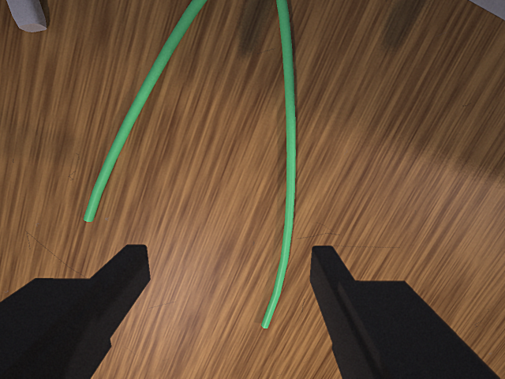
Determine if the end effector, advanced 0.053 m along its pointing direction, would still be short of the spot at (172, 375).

Yes

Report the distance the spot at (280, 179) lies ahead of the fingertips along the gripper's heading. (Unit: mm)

98 mm

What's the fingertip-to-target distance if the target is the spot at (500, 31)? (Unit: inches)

9.6 in

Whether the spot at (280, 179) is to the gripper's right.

Yes

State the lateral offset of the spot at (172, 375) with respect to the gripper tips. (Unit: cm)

Left: 6.9 cm

